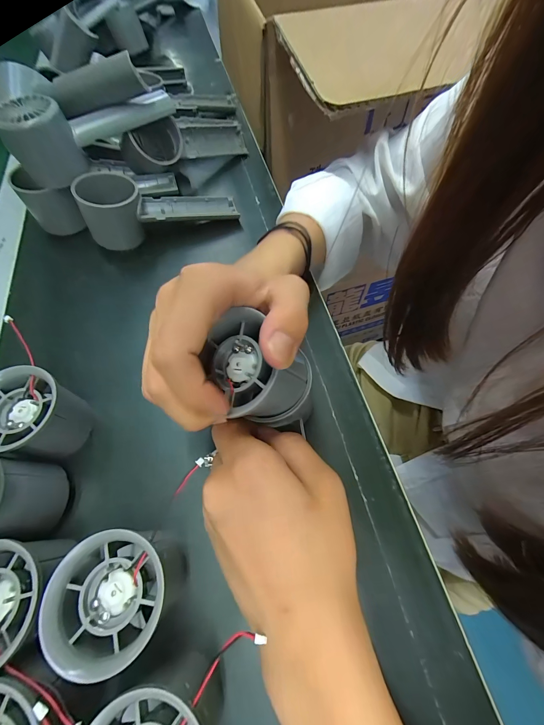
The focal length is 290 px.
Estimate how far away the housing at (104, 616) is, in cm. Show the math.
Edge pixels: (158, 533), (62, 679)
Actual size: about 9.7 cm
Size in the image = sqrt((158 - 62)^2 + (679 - 533)^2) = 175 px
Distance = focal length * actual size / size in the image = 290 * 9.7 / 175 = 16.1 cm
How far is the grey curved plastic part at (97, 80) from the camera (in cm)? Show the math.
Edge pixels: (56, 102), (138, 72)
Actual size: about 8.8 cm
Size in the image = sqrt((138 - 56)^2 + (102 - 72)^2) = 87 px
Distance = focal length * actual size / size in the image = 290 * 8.8 / 87 = 29.3 cm
